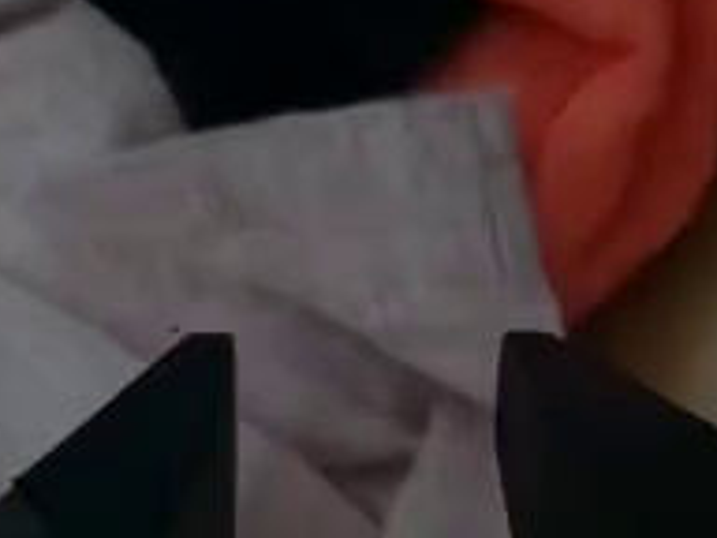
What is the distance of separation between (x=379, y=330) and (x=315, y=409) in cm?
2.4

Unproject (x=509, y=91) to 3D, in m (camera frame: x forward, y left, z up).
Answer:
(0.206, -0.025, 0.030)

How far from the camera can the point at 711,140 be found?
21.4 cm

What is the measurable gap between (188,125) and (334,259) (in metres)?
0.046

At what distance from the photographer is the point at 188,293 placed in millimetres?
235

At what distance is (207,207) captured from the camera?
8.88 inches

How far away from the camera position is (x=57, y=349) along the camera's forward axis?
22.4 centimetres

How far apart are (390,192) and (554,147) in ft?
0.095

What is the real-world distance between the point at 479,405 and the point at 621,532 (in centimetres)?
14.6

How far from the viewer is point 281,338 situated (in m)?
0.232

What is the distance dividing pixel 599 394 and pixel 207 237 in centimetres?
14.5

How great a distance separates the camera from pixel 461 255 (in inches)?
8.03

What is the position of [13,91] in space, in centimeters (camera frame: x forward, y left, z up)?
(25.7, 7.6, 3.9)

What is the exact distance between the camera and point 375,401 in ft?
0.765

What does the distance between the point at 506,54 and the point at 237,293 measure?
0.068 m

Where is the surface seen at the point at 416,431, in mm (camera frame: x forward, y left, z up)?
(234, -10, -30)

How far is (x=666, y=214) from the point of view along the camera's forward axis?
0.215 meters

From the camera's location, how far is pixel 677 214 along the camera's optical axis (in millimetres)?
215
